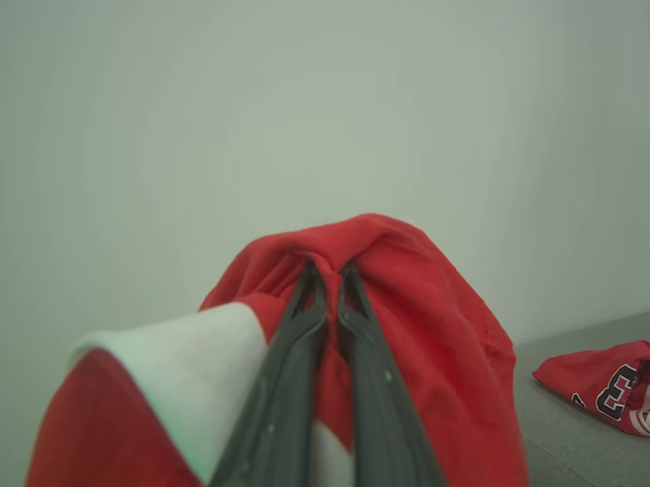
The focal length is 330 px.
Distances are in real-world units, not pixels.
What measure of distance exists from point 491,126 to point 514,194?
168 millimetres

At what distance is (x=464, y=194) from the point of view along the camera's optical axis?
71.4 centimetres

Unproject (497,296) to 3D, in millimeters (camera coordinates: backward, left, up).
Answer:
(-789, -422, -129)

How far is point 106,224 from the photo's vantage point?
0.493m

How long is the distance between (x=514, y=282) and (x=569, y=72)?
0.516m

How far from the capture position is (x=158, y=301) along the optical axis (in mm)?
530

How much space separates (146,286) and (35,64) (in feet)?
1.125

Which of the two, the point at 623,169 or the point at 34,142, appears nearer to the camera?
the point at 34,142

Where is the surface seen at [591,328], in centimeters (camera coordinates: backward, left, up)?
(-86.4, -73.2, -23.4)

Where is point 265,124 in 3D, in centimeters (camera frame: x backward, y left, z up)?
(-55.6, 9.8, 19.9)

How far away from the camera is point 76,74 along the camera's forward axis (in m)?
0.454

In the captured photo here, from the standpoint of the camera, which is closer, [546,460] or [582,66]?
[546,460]

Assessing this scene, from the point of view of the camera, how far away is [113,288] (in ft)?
1.654

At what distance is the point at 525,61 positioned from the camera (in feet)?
2.354

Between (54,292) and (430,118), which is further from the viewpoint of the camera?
(430,118)

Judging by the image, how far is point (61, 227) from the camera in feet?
1.547

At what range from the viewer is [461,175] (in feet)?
2.315

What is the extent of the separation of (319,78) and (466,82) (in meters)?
0.319

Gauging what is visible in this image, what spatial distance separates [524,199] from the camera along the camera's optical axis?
774 millimetres

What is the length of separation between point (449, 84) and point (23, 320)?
843mm

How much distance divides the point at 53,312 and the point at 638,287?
149.7cm

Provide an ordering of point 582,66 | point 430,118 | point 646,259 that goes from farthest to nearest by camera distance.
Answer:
point 646,259 > point 582,66 > point 430,118

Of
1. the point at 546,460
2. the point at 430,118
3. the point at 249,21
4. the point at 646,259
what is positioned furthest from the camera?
the point at 646,259
